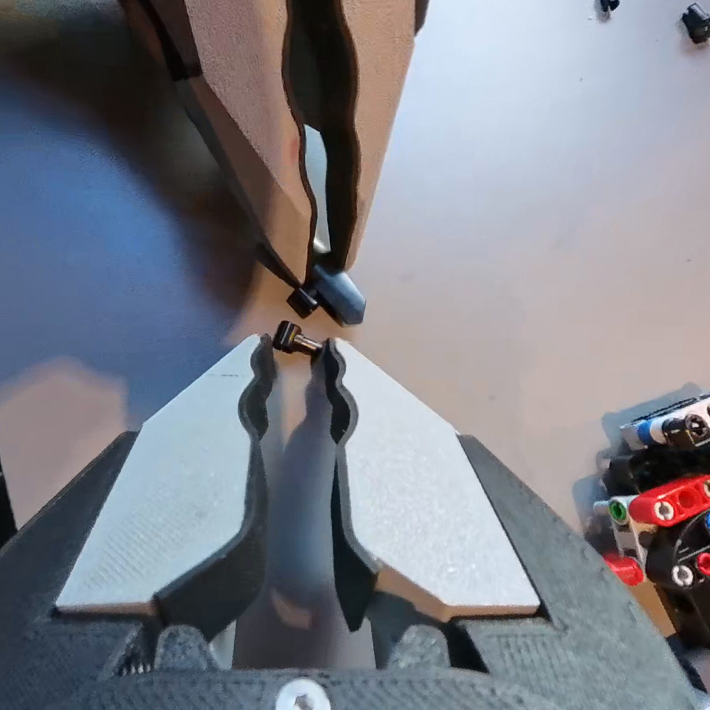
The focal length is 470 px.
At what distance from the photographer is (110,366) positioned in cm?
14.0

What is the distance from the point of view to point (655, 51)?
0.22 m

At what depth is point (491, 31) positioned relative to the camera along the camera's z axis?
20.9cm

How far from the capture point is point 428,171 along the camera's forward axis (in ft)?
0.60

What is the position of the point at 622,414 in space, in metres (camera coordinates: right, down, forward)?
(0.088, 0.022, 0.170)

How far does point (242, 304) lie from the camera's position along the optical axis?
155 millimetres

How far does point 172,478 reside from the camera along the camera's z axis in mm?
79

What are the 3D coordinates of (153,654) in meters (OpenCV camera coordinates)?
(-0.027, 0.041, 0.057)

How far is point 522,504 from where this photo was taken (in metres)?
0.08

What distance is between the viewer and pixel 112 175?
0.522ft

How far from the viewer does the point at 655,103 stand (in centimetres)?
21.3

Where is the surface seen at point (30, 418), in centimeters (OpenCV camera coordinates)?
(-10.1, 2.0, 13.1)

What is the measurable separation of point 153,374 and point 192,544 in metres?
0.09
